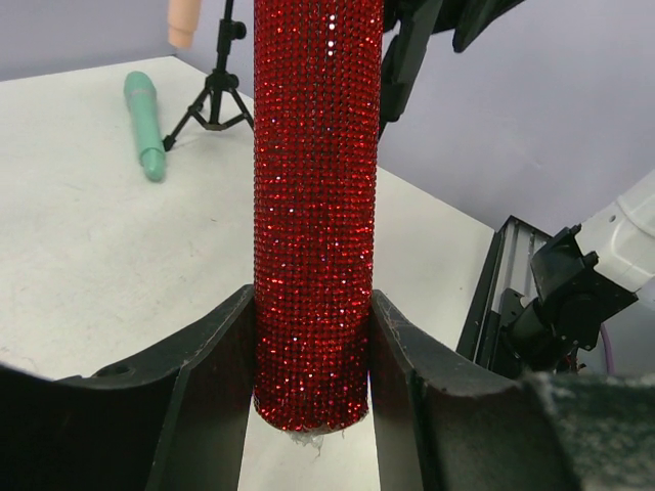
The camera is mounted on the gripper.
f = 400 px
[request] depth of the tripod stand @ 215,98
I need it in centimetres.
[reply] Roughly 56.7 cm.
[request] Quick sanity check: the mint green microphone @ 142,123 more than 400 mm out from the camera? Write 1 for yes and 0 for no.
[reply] 1
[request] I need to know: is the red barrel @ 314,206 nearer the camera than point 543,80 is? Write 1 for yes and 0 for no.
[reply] 1
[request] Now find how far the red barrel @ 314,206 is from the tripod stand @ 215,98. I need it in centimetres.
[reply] Roughly 52.2 cm.
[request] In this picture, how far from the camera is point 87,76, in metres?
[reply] Roughly 0.636 m.
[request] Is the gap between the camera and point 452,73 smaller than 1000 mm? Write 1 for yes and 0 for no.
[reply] 1
